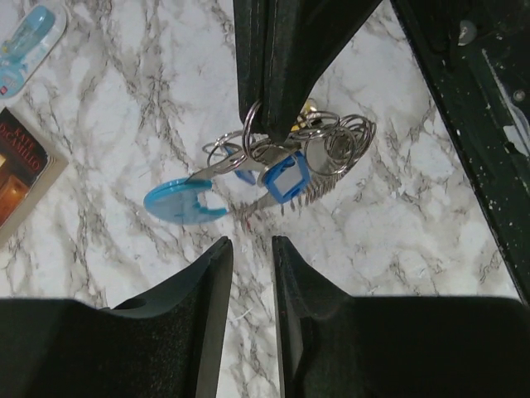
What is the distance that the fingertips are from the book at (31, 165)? 435 millimeters
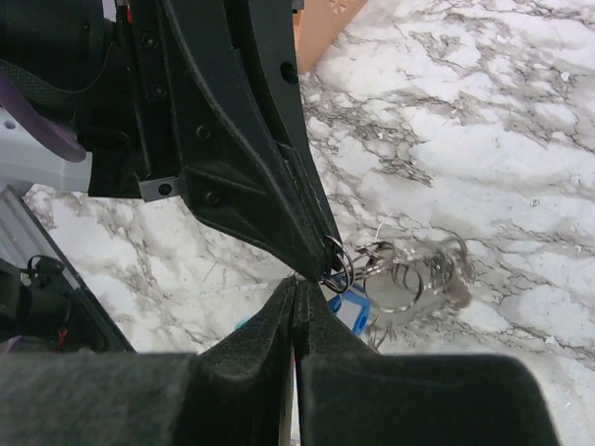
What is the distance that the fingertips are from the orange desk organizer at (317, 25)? 448 millimeters
